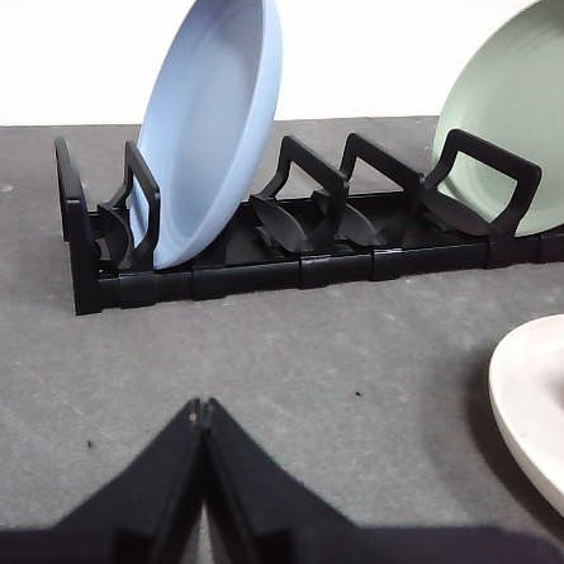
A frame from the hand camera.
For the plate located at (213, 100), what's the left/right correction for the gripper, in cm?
right 0.8
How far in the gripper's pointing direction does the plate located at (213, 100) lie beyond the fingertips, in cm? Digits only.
32.0
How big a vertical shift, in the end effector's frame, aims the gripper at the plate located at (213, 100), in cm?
up 6.2
